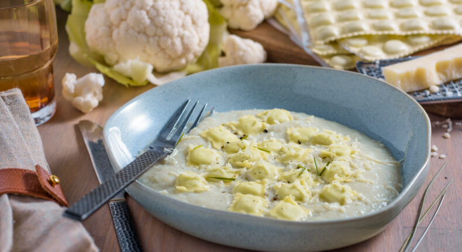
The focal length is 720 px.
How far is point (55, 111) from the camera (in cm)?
65.3
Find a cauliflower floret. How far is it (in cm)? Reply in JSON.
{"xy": [241, 51], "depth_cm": 71.5}
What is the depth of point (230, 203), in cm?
48.2
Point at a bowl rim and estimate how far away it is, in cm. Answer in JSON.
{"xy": [293, 222], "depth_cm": 43.6}
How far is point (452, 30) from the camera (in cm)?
69.9
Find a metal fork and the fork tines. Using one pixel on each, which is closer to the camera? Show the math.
Metal fork: at (137, 164), depth ≈ 49.5 cm
Fork tines: at (180, 123), depth ≈ 59.5 cm
Comparison: 49.5 < 59.5
Closer to the camera: metal fork
